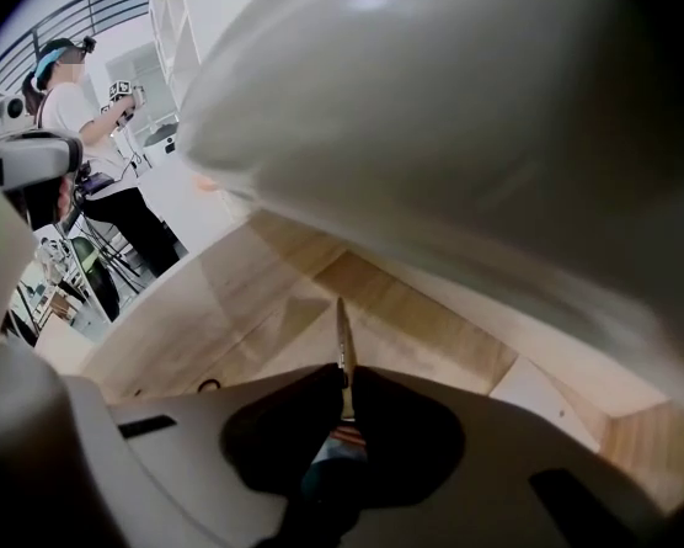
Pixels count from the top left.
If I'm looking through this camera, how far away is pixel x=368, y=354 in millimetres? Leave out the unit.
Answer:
125
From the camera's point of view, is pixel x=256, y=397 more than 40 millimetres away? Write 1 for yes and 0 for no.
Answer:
1
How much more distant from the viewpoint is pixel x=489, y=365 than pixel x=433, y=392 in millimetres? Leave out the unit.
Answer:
35
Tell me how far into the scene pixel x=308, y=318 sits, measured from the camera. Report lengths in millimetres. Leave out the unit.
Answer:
142
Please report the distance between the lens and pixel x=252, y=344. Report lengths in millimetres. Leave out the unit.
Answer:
133
